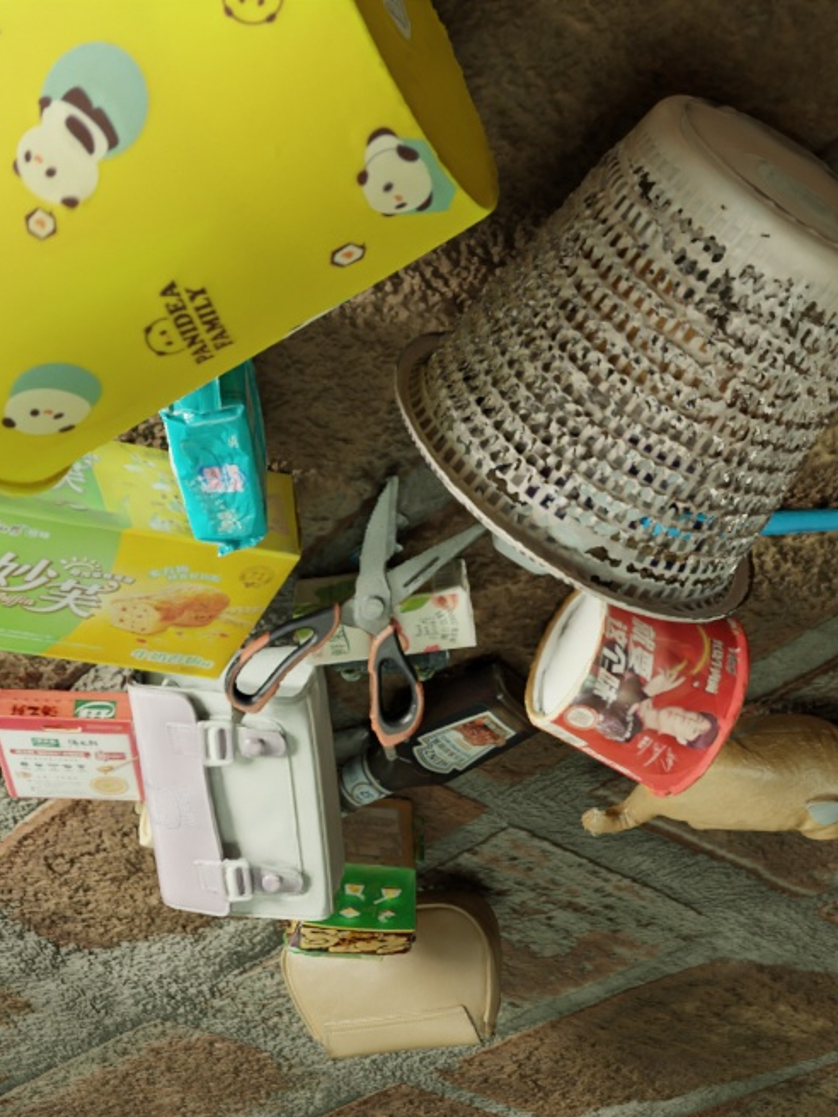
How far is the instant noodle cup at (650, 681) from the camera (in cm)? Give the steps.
Edges: (549, 622), (733, 728)
Actual span: about 14.7 cm
Span in the image = sqrt((733 - 549)^2 + (728 - 622)^2) = 212 px
Focal length: about 1560 px
Distance from the camera = focal length * actual span / span in the image = 1560 * 14.7 / 212 = 108.2 cm
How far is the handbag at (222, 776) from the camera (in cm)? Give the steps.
Edges: (303, 662), (303, 920)
Actual span: about 19.4 cm
Span in the image = 920 - 662 = 258 px
Distance from the camera = focal length * actual span / span in the image = 1560 * 19.4 / 258 = 117.3 cm
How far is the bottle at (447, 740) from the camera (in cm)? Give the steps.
Edges: (340, 784), (523, 683)
Actual span: about 16.2 cm
Span in the image = sqrt((523 - 340)^2 + (784 - 683)^2) = 209 px
Distance from the camera = focal length * actual span / span in the image = 1560 * 16.2 / 209 = 120.9 cm
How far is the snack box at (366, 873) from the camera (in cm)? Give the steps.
Edges: (379, 800), (378, 956)
Actual span: about 13.3 cm
Span in the image = sqrt((379 - 378)^2 + (956 - 800)^2) = 156 px
Distance from the camera = focal length * actual span / span in the image = 1560 * 13.3 / 156 = 133.0 cm
